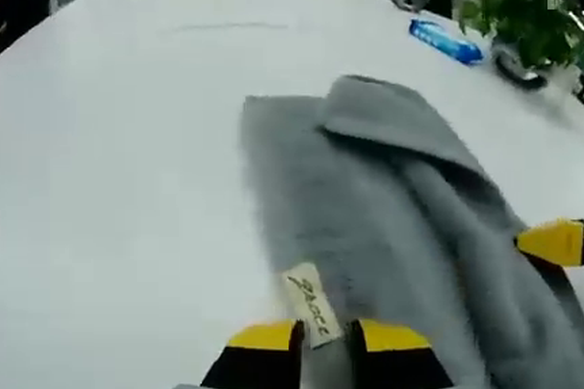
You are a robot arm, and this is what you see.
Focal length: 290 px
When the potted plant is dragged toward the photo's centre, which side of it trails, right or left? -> right
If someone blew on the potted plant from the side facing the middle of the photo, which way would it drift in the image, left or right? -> right
